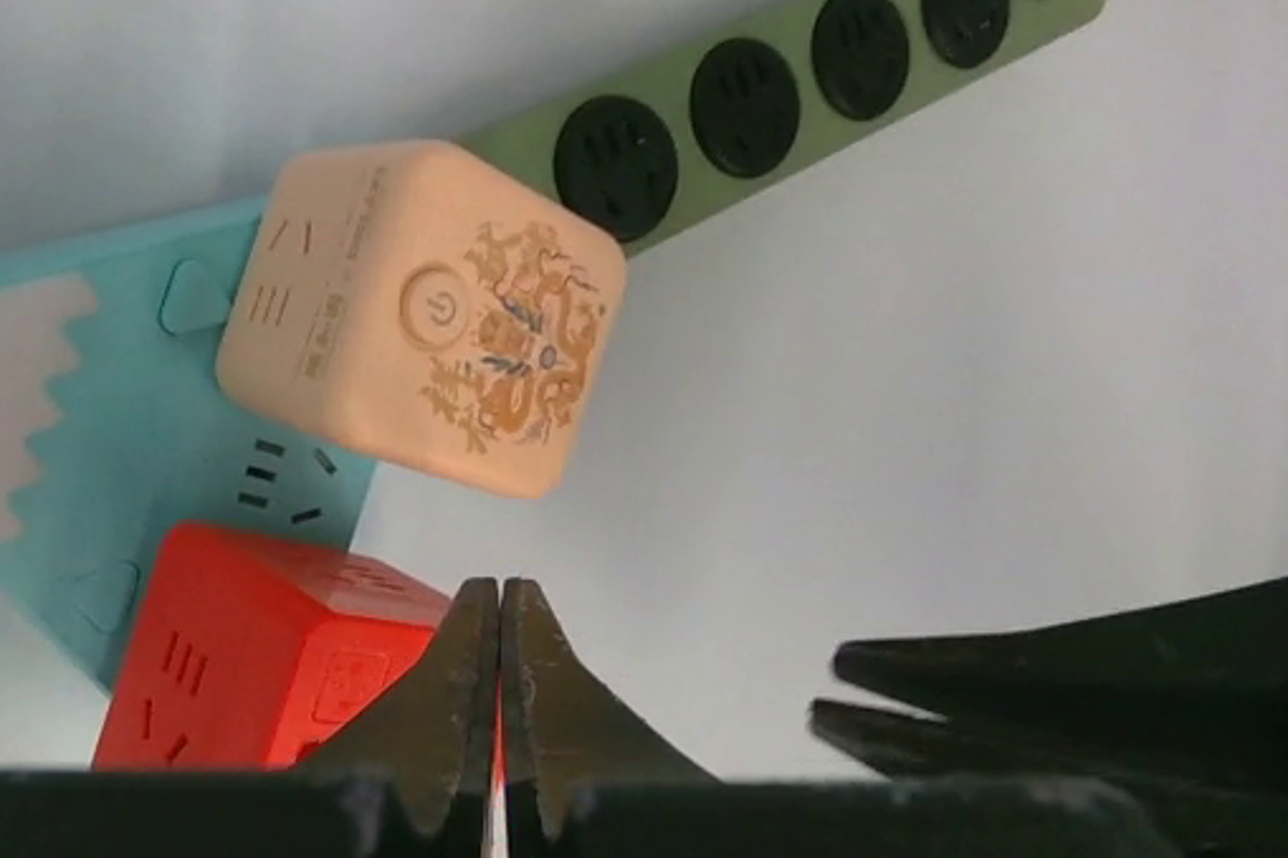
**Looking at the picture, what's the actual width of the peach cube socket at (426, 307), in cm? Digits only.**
7.1

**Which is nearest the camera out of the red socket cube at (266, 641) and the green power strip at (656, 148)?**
red socket cube

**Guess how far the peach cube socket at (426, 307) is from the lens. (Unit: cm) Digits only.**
16.5

